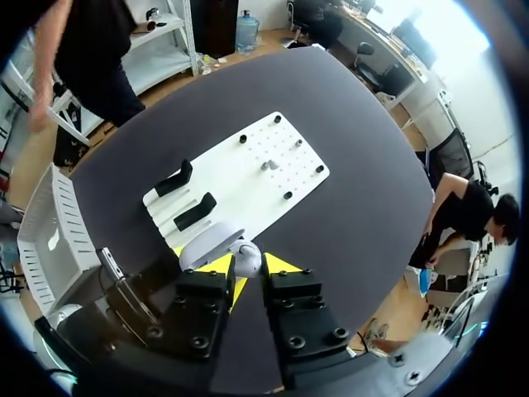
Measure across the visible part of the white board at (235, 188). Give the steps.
True size ≈ 15.9 cm
Endpoints: (208, 150), (264, 229)
Size in pixels = √((264 − 208)² + (229 − 150)²) = 97 px
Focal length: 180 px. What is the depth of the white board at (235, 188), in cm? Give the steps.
Depth = focal length × true size ÷ size in pixels = 180 × 15.9 ÷ 97 = 29.5 cm
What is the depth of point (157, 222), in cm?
24.6
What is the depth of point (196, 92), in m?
0.314
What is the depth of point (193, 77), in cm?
118.9
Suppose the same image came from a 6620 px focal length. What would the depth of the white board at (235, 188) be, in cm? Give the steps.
Depth = focal length × true size ÷ size in pixels = 6620 × 15.9 ÷ 97 = 1085.1 cm
